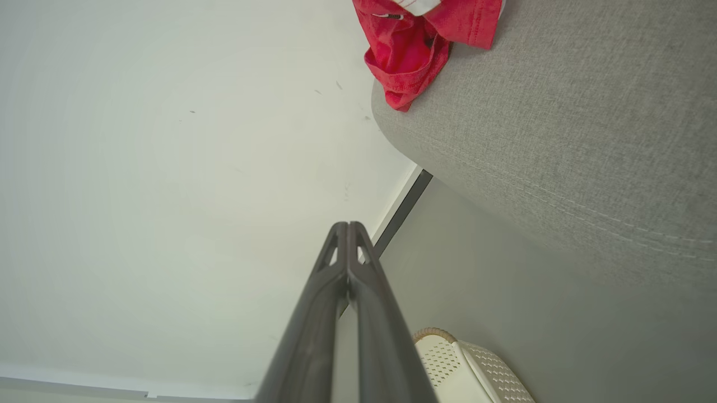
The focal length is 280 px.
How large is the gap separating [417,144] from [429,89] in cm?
7.5

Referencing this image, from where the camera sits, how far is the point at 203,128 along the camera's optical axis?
22.22 inches

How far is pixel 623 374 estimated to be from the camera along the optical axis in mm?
334

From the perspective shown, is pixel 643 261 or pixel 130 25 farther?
pixel 130 25

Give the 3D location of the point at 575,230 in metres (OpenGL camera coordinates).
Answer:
(0.140, -0.006, -0.174)

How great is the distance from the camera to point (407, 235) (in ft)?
2.611

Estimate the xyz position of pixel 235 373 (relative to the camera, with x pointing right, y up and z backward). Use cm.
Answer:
(-46.3, -56.2, -97.9)

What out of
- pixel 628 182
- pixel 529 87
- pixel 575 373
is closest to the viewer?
pixel 628 182

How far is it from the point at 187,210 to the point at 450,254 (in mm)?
637

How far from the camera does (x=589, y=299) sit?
393 mm

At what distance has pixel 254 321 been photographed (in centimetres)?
87.4

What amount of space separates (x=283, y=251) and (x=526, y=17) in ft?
2.307

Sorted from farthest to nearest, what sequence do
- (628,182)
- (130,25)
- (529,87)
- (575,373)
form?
(130,25) → (575,373) → (529,87) → (628,182)

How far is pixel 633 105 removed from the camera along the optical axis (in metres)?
0.133

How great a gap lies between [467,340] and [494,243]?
8.09 inches

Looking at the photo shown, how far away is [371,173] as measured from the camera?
0.706 metres

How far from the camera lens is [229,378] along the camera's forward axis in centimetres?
98.7

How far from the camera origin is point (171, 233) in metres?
0.663

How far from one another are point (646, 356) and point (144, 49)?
912 millimetres

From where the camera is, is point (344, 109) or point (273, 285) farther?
point (273, 285)

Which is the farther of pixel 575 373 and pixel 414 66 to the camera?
pixel 575 373

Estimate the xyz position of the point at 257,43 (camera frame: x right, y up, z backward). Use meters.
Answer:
(-0.199, 0.342, -0.512)

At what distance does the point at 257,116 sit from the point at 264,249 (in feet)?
1.148
